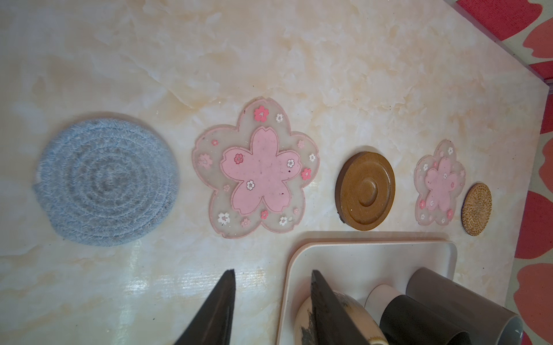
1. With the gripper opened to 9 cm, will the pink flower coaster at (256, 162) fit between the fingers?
no
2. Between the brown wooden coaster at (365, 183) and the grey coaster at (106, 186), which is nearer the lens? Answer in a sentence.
Between the brown wooden coaster at (365, 183) and the grey coaster at (106, 186), the nearer to the camera turns out to be the grey coaster.
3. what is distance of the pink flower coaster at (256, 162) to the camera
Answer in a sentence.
By my estimate, the pink flower coaster at (256, 162) is 23 cm from the camera.
